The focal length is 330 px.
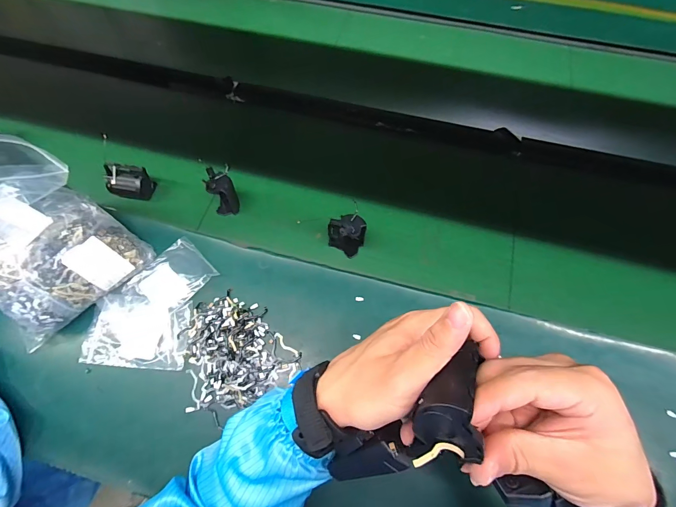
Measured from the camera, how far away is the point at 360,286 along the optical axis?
0.482 metres

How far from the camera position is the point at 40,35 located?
1.122 m

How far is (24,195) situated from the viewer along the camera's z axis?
386 mm

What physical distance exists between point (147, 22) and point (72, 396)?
3.185 feet

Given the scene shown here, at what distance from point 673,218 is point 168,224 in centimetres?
125.0

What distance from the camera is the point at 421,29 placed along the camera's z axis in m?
0.696

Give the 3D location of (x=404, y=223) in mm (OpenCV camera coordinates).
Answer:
(112, -50, 548)

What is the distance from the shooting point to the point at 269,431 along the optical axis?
258 millimetres

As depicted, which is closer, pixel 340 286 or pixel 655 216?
pixel 340 286

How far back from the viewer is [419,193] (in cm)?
70.6

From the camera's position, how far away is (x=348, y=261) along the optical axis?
0.516 m

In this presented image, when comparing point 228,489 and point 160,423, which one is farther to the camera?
point 160,423

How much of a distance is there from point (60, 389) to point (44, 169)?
0.285 m

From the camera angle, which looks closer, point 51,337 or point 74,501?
point 51,337

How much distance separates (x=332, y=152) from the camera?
0.694 metres

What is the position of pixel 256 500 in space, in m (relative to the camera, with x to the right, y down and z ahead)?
(-0.065, 0.197, 0.260)

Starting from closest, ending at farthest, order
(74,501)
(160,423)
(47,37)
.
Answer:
(160,423)
(74,501)
(47,37)

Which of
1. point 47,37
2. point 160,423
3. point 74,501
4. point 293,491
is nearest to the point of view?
point 293,491

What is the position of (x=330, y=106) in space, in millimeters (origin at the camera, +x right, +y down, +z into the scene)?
(-15, -296, 656)

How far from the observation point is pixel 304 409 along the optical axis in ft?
0.763

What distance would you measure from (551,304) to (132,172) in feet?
2.251

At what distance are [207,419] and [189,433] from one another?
2.6 cm

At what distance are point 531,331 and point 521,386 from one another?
1.005 feet
